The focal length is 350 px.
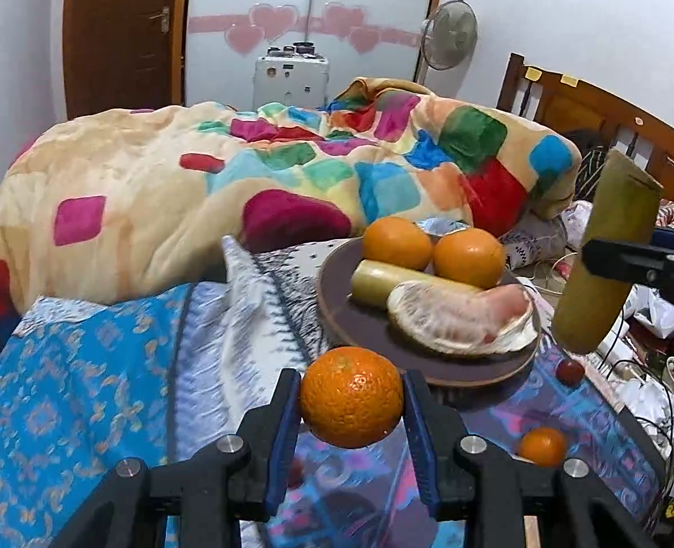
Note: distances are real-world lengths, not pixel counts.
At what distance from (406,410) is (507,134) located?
2.235 feet

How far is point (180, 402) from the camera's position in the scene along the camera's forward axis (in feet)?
0.65

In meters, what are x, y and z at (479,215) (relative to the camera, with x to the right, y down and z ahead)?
(0.263, -0.110, 0.602)

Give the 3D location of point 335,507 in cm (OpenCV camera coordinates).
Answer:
(-0.2, 12.7, 15.9)

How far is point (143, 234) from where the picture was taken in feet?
1.39

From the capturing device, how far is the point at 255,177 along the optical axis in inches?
18.41

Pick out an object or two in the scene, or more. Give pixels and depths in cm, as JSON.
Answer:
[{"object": "plate", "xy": [352, 315], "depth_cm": 26.9}]

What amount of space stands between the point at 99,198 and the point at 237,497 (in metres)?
0.54

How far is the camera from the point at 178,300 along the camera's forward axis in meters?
0.25

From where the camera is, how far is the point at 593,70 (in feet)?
3.13

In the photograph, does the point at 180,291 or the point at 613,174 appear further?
the point at 180,291

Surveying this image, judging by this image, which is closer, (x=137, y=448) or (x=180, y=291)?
(x=137, y=448)

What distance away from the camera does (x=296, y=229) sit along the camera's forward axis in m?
0.45

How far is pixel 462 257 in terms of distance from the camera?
0.28 meters

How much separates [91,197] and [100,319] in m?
0.33

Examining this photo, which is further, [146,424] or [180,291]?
[180,291]

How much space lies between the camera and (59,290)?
0.39 meters

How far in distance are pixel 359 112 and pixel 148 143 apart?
2.183 ft
